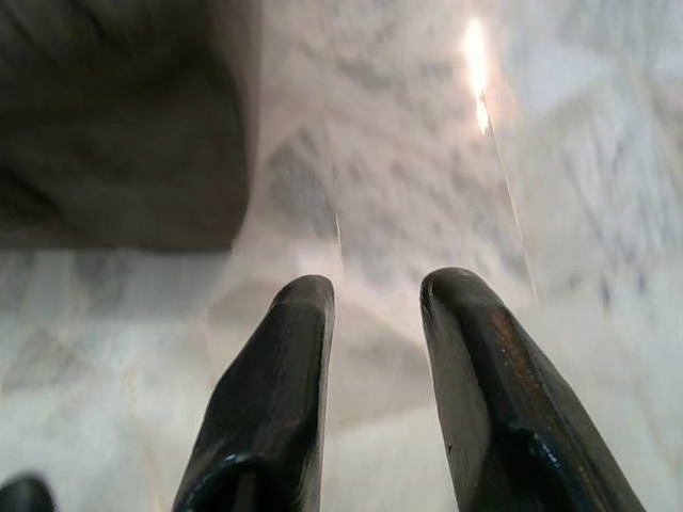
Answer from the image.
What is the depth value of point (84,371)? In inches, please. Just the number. 24.8
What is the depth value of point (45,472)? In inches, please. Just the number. 23.4
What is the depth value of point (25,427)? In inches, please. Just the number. 23.9
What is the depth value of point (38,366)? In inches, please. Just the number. 24.7
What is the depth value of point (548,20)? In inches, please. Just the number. 35.5
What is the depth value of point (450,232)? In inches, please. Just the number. 29.6
